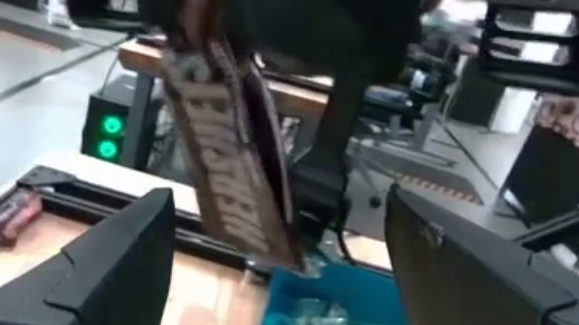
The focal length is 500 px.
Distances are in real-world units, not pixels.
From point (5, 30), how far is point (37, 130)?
7.494 ft

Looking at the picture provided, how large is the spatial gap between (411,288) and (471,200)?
361.6 centimetres

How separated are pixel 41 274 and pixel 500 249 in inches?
2.65

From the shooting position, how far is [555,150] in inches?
137.14

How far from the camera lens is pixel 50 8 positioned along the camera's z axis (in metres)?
4.841

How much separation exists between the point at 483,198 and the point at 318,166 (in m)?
3.234

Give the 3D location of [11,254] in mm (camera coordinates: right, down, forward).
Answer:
(-312, 104, 541)

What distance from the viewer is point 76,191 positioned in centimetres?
67.4

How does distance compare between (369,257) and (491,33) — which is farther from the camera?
(369,257)

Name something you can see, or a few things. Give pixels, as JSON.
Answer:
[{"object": "maroon-brown candy", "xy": [229, 140]}]

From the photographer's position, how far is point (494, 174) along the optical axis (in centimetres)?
387.7

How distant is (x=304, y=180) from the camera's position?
615 millimetres

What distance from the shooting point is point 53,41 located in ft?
14.856

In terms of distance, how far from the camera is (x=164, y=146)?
101.59 inches

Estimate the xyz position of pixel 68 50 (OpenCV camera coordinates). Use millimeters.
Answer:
(-2041, -1035, 4399)

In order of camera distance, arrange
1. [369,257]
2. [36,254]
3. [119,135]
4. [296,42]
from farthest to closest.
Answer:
[119,135] > [369,257] > [36,254] > [296,42]

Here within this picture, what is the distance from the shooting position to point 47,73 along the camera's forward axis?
3.682m

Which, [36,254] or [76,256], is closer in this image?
[76,256]
